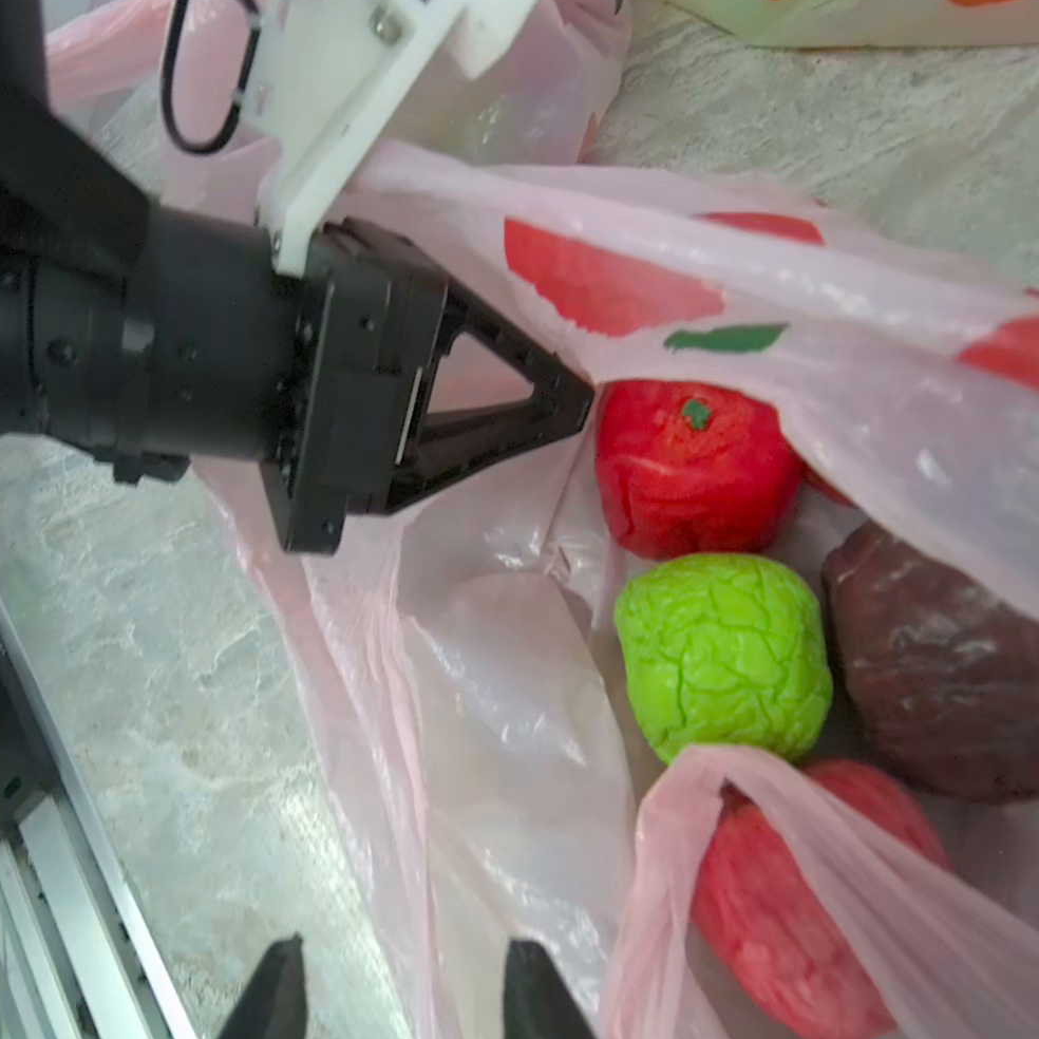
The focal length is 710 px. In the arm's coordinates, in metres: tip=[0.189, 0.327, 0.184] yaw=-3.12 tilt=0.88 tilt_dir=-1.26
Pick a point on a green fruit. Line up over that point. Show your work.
Green fruit: at (724, 657)
Spot straight below the gripper: (593, 915)
Offset right in the picture ≈ 0.049 m
Offset up in the picture ≈ 0.065 m
Picture right, in the arm's axes = (cos(yaw), sin(yaw)) = (cos(-3.12), sin(-3.12)) = (-1.000, -0.022)
Picture up, in the arm's axes = (-sin(yaw), cos(yaw)) = (0.022, -1.000)
Move = offset right · picture right + offset up · picture up = 0.049 · (-1.000, -0.022) + 0.065 · (0.022, -1.000) = (-0.048, -0.066) m
Target = tip + move = (0.189, 0.327) + (-0.048, -0.066) = (0.141, 0.261) m
Length of the move = √((-0.048)² + (-0.066)²) = 0.082 m
Lined up already (within 0.02 m)? 0.082 ≥ 0.02, so no
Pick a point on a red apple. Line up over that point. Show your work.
Red apple: at (698, 473)
Spot straight below the gripper: (593, 915)
Offset right in the picture ≈ 0.049 m
Offset up in the picture ≈ 0.119 m
Picture right, in the arm's axes = (cos(yaw), sin(yaw)) = (cos(-3.12), sin(-3.12)) = (-1.000, -0.022)
Picture up, in the arm's axes = (-sin(yaw), cos(yaw)) = (0.022, -1.000)
Move = offset right · picture right + offset up · picture up = 0.049 · (-1.000, -0.022) + 0.119 · (0.022, -1.000) = (-0.046, -0.120) m
Target = tip + move = (0.189, 0.327) + (-0.046, -0.120) = (0.143, 0.207) m
Length of the move = √((-0.046)² + (-0.120)²) = 0.129 m
Lined up already (within 0.02 m)? 0.129 ≥ 0.02, so no
